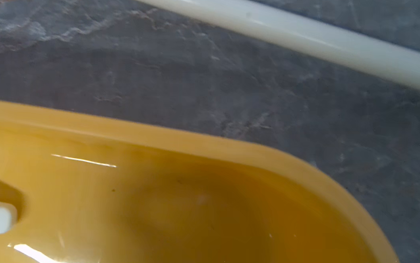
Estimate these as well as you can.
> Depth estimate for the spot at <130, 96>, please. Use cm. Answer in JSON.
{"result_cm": 13.6}
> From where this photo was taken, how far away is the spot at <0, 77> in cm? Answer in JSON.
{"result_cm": 12.6}
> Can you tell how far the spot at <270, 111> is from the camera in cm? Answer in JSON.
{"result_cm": 14.5}
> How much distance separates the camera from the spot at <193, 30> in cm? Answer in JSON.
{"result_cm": 14.1}
